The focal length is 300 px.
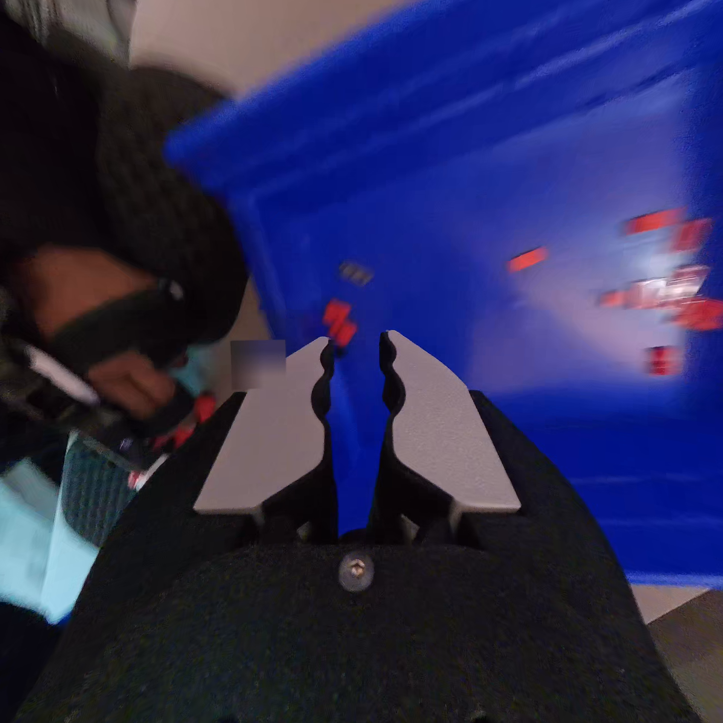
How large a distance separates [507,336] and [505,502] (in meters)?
0.16

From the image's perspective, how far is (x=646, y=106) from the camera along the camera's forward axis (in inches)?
5.97

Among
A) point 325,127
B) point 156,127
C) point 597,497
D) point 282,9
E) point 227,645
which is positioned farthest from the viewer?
point 156,127

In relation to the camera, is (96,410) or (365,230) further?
(365,230)

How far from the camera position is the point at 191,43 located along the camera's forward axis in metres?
0.19

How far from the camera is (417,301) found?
0.21m

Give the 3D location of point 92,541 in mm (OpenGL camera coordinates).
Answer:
(-328, -220, -371)

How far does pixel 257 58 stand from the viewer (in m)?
0.19

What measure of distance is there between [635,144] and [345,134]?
0.15 m

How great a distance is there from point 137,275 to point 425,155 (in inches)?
7.48

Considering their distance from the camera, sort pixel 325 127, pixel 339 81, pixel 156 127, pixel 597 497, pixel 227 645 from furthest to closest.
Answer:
pixel 156 127 > pixel 597 497 > pixel 325 127 > pixel 339 81 > pixel 227 645

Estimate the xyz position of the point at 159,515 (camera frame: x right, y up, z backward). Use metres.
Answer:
(-0.041, -0.031, -0.062)

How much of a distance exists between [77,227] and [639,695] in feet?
0.92

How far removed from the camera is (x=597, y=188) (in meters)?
0.17

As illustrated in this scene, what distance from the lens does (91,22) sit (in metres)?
0.30

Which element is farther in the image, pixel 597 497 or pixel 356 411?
pixel 356 411

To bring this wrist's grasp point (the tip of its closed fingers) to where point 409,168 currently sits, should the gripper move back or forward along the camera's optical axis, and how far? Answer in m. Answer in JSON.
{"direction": "forward", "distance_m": 0.032}

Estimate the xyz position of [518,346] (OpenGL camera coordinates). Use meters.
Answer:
(0.105, 0.010, -0.203)

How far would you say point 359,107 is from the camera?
0.387 feet

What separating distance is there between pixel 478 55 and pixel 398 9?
0.116ft

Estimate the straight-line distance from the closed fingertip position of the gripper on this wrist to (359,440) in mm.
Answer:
132

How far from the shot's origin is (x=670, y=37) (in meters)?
0.12

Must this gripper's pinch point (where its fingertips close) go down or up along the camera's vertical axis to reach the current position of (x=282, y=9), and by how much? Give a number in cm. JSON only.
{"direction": "up", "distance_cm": 19.6}

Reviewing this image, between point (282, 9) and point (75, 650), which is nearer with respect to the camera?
point (75, 650)

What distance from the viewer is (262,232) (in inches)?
6.89

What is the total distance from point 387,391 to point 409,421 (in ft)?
0.08

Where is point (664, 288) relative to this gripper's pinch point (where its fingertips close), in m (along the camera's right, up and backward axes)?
(0.173, 0.032, -0.028)
